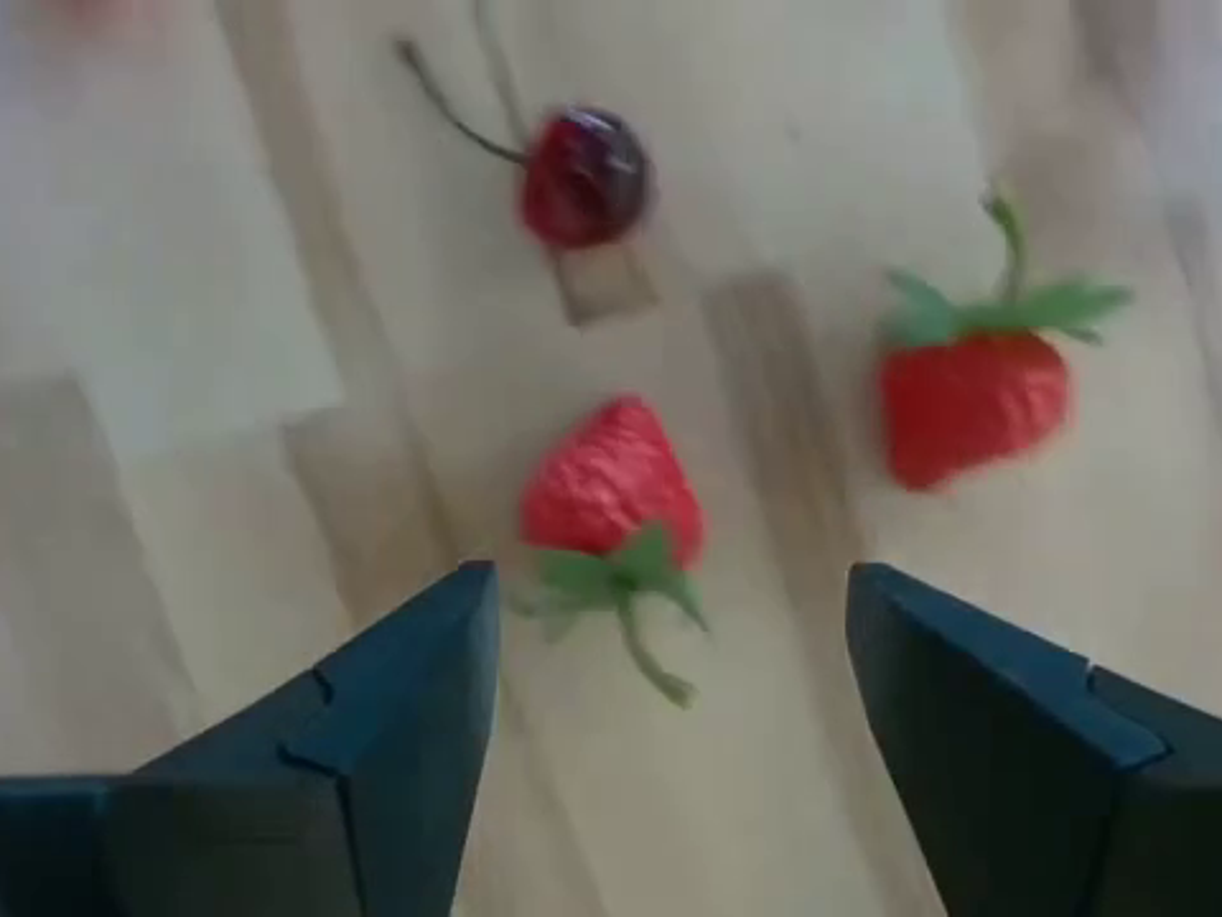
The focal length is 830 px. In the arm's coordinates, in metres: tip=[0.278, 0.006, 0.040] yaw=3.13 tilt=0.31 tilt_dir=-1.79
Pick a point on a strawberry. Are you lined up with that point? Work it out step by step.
Strawberry: pixel (973, 373)
Going straight down, the gripper lands at: (667, 554)
Gap right in the picture ≈ 0.053 m
Gap up in the picture ≈ 0.032 m
Picture right, in the arm's axes = (cos(yaw), sin(yaw)) = (cos(3.13), sin(3.13)) = (-1.000, 0.012)
Picture up, in the arm's axes = (-sin(yaw), cos(yaw)) = (-0.012, -1.000)
Move = gap right × picture right + gap up × picture up = 0.053 × (-1.000, 0.012) + 0.032 × (-0.012, -1.000) = (-0.053, -0.031) m
New position = tip + move = (0.278, 0.006) + (-0.053, -0.031) = (0.225, -0.025) m
Distance to move = √((-0.053)² + (-0.031)²) = 0.061 m
Lined up (within 0.02 m)? 0.061 ≥ 0.02, so no
